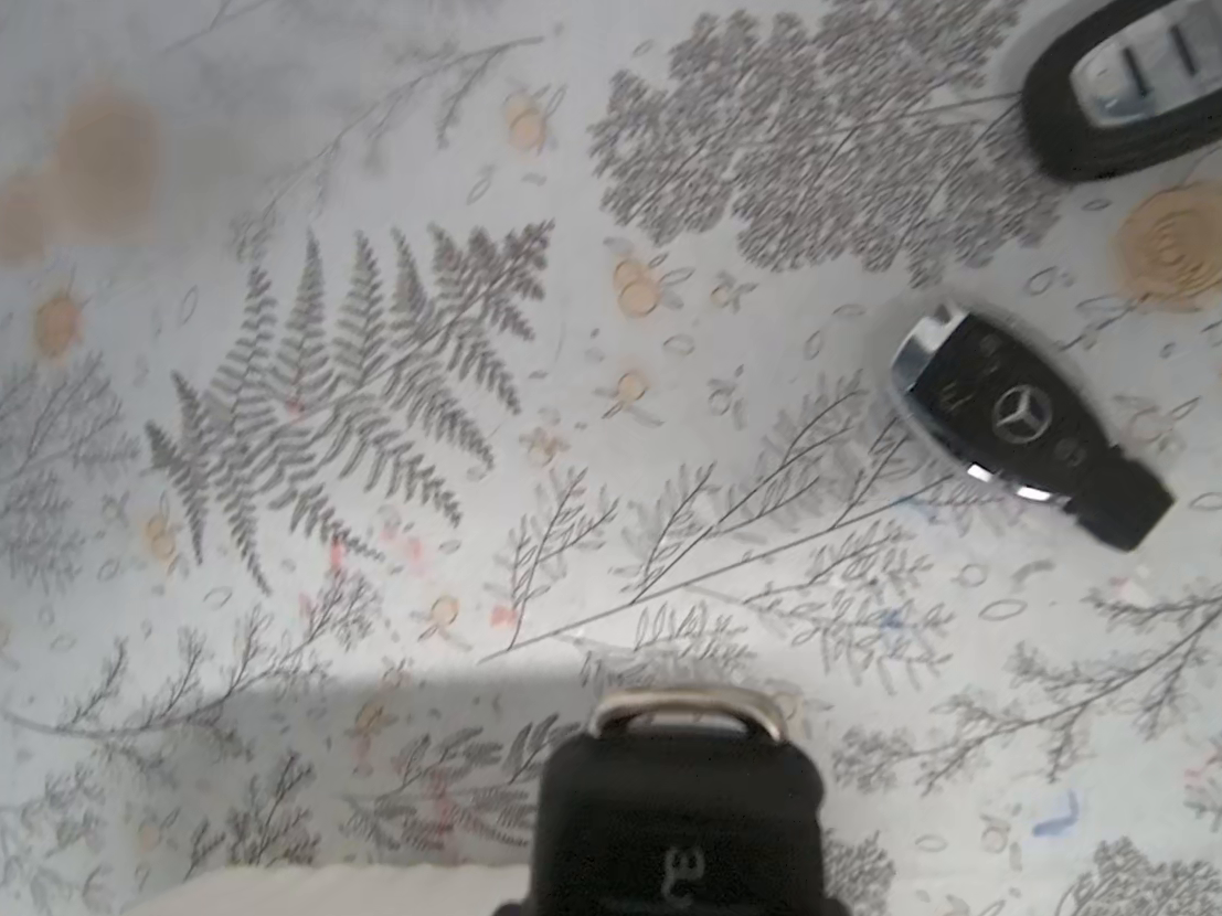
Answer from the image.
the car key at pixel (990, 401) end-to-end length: 74 mm
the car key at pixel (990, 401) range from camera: 186 mm
